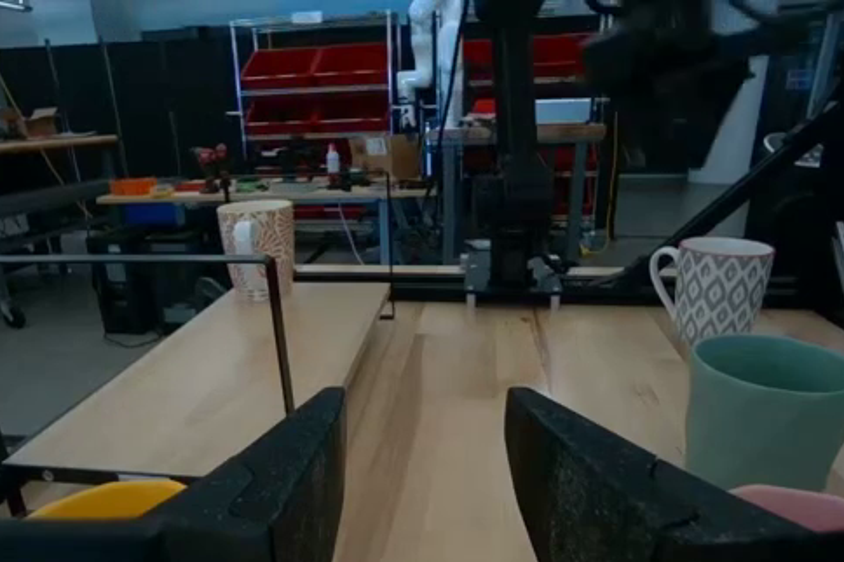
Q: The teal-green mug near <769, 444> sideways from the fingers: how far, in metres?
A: right: 0.207 m
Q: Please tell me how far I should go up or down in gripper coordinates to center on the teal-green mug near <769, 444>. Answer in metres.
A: down: 0.119 m
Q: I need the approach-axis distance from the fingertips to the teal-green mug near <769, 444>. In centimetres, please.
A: 17.8 cm
